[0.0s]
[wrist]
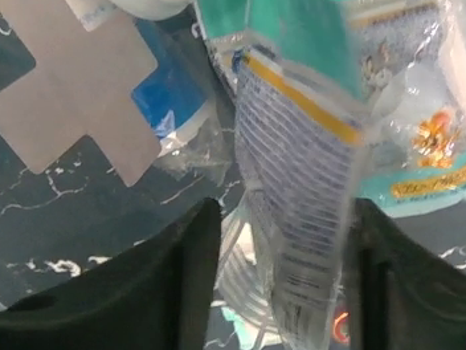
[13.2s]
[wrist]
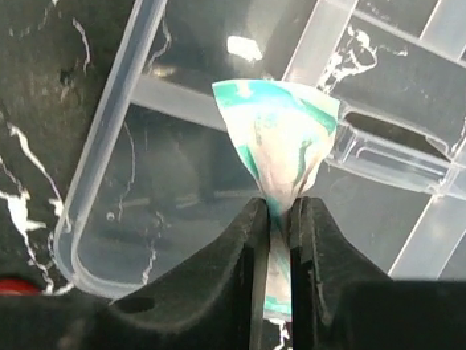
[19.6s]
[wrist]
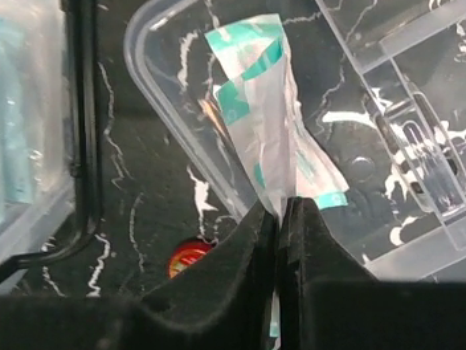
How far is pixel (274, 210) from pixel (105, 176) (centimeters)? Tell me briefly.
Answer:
Estimated: 11.2 centimetres.
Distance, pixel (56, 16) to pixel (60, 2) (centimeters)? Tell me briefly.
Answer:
Around 0.7 centimetres, point to point.
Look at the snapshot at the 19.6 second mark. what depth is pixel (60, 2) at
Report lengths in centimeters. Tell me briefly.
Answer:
Looks like 20.9 centimetres.
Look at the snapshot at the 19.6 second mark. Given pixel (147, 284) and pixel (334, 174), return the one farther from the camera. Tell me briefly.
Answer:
Looks like pixel (147, 284).
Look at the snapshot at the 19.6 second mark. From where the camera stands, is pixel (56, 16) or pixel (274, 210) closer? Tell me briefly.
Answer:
Pixel (274, 210) is the nearer one.
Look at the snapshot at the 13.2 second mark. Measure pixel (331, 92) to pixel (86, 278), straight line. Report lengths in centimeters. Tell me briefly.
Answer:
~11.4 centimetres
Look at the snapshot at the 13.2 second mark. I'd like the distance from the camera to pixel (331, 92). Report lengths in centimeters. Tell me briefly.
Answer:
Somewhere near 19.4 centimetres.
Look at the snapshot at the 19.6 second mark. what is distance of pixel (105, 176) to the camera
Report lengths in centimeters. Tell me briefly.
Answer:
It's 24.0 centimetres away.
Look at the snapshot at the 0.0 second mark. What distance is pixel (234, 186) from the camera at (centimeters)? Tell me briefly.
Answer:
About 23.6 centimetres.
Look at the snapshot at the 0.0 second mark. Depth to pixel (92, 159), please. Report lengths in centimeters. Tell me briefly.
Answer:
Around 25.7 centimetres.
